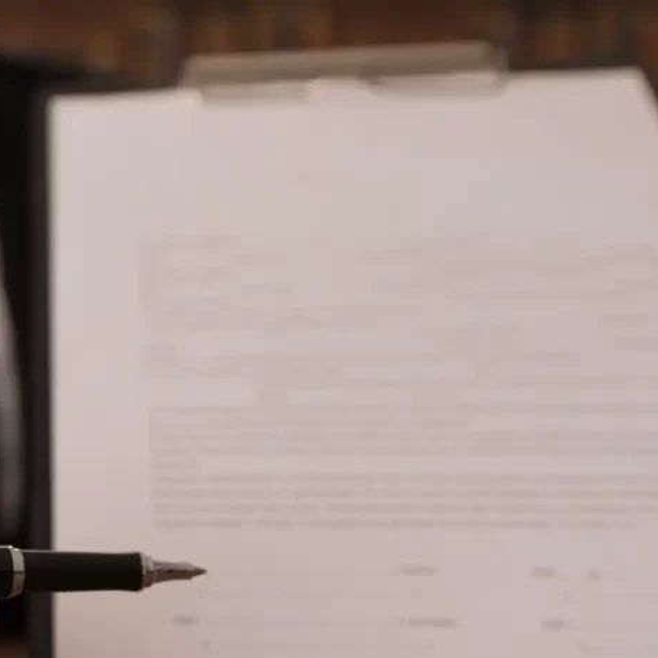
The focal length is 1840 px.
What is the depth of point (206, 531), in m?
0.426
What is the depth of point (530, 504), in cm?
42.5
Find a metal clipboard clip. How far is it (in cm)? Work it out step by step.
Position in the image: (349, 71)
Endpoints: (178, 79), (504, 65)
Size in pixels = √((504 − 178)² + (79 − 65)²) = 326 px
True size ≈ 9.0 cm
Distance from the camera = focal length × true size / size in pixels = 1840 × 9.0 / 326 = 50.8 cm
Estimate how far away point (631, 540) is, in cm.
42.0
